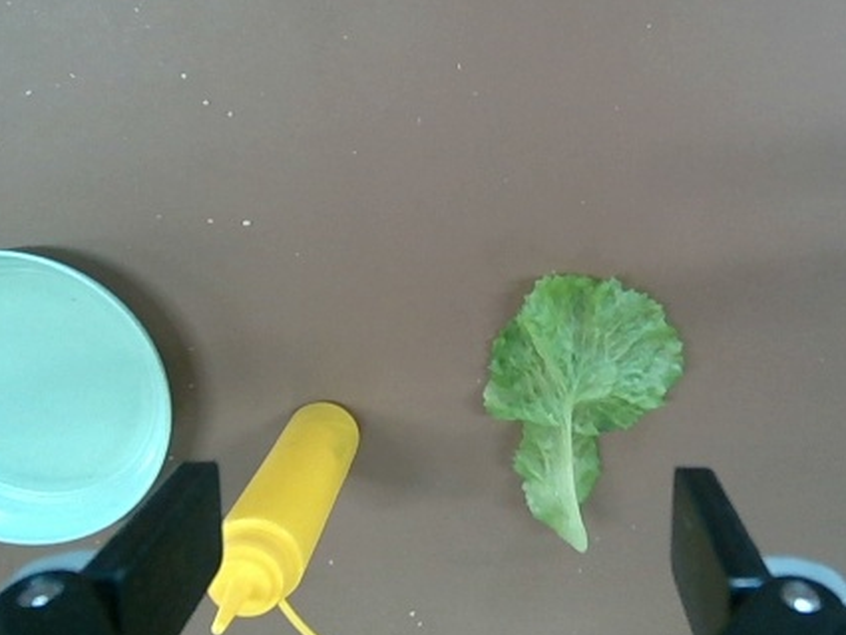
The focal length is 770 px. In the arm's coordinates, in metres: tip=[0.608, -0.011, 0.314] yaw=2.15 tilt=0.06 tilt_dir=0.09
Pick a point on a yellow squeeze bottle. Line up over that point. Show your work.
Yellow squeeze bottle: at (271, 530)
Going straight down, the gripper lands at: (496, 216)
Offset right in the picture ≈ -0.104 m
Offset up in the picture ≈ -0.127 m
Picture right, in the arm's axes = (cos(yaw), sin(yaw)) = (cos(2.15), sin(2.15)) = (-0.547, 0.837)
Picture up, in the arm's axes = (-sin(yaw), cos(yaw)) = (-0.837, -0.547)
Move = offset right * picture right + offset up * picture up = -0.104 * (-0.547, 0.837) + (-0.127) * (-0.837, -0.547) = (0.163, -0.018) m
New position = tip + move = (0.608, -0.011) + (0.163, -0.018) = (0.771, -0.029) m
Length of the move = sqrt(0.163^2 + (-0.018)^2) = 0.164 m
Lined up already (within 0.02 m)? 0.164 >= 0.02, so no
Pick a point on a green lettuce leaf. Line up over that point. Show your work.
Green lettuce leaf: at (586, 359)
Going straight down, the gripper lands at: (496, 216)
Offset right in the picture ≈ 0.054 m
Offset up in the picture ≈ -0.087 m
Picture right, in the arm's axes = (cos(yaw), sin(yaw)) = (cos(2.15), sin(2.15)) = (-0.547, 0.837)
Picture up, in the arm's axes = (-sin(yaw), cos(yaw)) = (-0.837, -0.547)
Move = offset right * picture right + offset up * picture up = 0.054 * (-0.547, 0.837) + (-0.087) * (-0.837, -0.547) = (0.043, 0.093) m
New position = tip + move = (0.608, -0.011) + (0.043, 0.093) = (0.651, 0.082) m
Length of the move = sqrt(0.043^2 + 0.093^2) = 0.102 m
Lined up already (within 0.02 m)? 0.102 >= 0.02, so no
